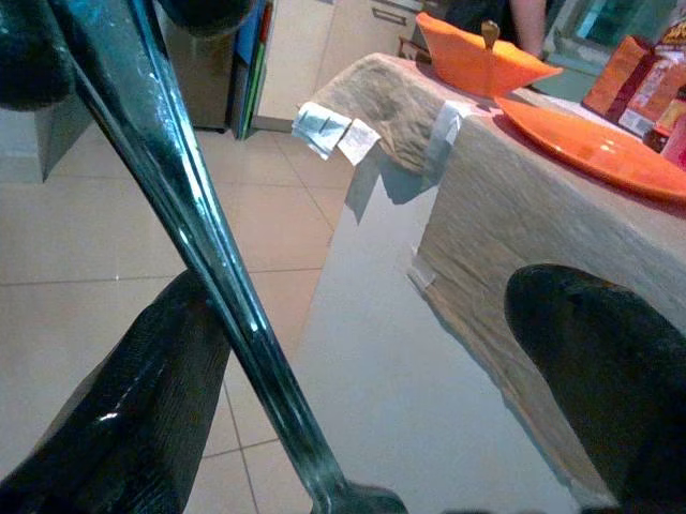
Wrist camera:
Is the spot at (98, 61) set back farther from the camera than the spot at (383, 230)?
no

Please report how much more distance separates the camera from the spot at (639, 119) than from the spot at (433, 177). Roughly is fine.
About 18 centimetres further away.

What's the range from the camera to the spot at (34, 74)? Roughly is fine.
Around 6 centimetres.

What distance separates the spot at (518, 440) from the camera? Roughly is fine.
About 41 centimetres from the camera.

Q: distance between the spot at (502, 181) and the spot at (639, 119)? Roughly is fine.
Roughly 45 centimetres in a straight line.

Say the depth of the spot at (502, 181). Roughly is fine.
It's about 41 centimetres away.

From the spot at (383, 230), how far is the spot at (433, 177)? Roughly is fine.
Somewhere around 14 centimetres.

